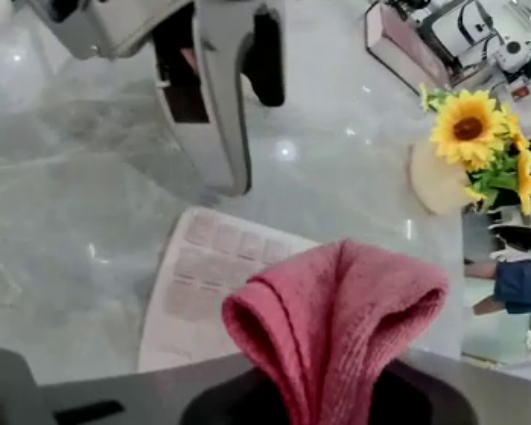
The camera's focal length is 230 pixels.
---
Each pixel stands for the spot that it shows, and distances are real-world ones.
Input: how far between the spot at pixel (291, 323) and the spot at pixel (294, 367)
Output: 1.5cm
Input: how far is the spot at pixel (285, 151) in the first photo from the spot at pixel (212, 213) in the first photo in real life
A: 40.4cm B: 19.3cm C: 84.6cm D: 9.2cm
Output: D
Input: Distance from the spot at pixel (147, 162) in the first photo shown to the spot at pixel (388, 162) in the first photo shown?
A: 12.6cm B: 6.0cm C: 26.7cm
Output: C
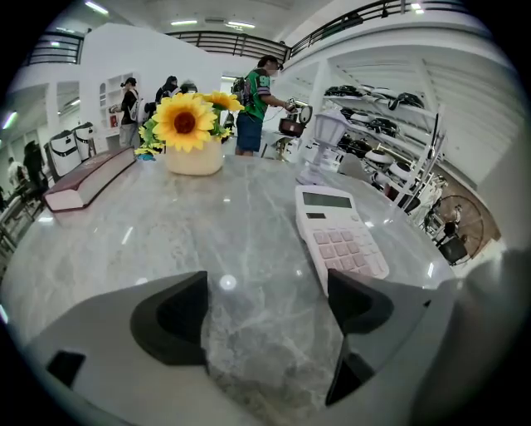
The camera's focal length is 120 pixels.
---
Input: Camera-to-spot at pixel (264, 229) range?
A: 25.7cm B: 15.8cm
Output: B
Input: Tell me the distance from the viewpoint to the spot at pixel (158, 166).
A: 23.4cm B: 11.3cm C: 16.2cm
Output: A
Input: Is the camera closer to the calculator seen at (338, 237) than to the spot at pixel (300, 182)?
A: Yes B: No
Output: A
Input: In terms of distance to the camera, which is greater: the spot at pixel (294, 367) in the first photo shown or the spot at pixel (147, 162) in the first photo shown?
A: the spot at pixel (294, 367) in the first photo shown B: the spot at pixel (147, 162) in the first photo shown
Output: B
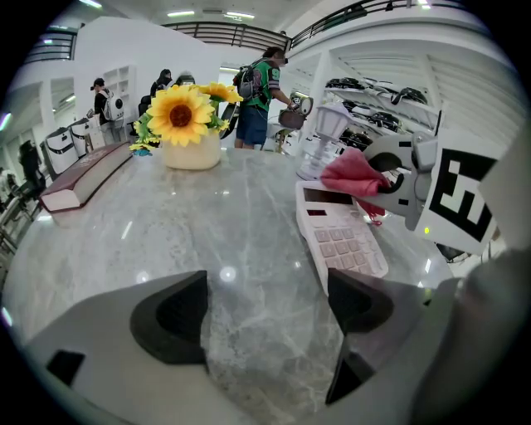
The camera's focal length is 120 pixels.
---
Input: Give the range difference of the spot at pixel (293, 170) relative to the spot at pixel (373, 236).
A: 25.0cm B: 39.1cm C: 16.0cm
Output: C
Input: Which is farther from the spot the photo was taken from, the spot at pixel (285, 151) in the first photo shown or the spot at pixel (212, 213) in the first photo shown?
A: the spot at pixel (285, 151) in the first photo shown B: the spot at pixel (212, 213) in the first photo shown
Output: A
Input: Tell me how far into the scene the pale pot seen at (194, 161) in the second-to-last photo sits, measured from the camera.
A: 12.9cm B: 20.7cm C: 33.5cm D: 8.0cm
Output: B
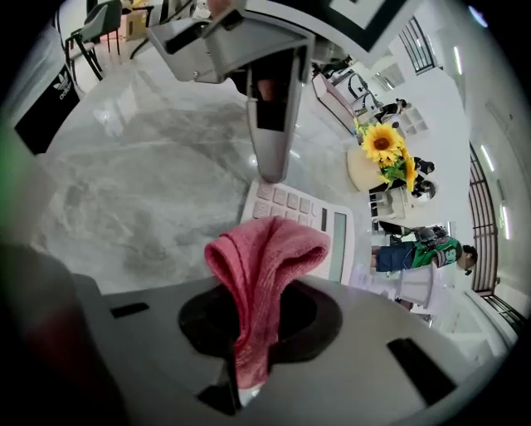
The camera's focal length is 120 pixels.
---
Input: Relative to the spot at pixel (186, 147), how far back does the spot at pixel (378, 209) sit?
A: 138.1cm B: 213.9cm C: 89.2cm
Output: B
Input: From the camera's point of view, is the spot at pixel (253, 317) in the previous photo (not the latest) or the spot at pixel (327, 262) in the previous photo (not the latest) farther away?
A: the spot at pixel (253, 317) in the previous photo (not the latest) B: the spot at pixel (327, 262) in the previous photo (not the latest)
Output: B
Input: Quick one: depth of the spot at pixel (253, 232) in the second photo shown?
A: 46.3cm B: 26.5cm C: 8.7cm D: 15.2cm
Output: D
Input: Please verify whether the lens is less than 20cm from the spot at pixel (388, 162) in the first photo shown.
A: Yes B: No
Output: B
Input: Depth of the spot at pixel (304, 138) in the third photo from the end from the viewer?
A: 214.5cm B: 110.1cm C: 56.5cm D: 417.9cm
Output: A
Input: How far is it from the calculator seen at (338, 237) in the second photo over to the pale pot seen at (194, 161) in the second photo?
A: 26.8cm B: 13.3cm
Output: A
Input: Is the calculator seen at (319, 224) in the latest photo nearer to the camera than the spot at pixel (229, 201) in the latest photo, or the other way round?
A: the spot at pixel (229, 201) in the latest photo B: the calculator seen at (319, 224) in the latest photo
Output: A
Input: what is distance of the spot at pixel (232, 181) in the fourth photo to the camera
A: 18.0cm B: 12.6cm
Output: B
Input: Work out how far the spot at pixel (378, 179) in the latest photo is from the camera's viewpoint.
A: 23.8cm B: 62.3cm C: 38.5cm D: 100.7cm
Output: A
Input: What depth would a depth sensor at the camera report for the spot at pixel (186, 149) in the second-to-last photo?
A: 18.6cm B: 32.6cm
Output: A
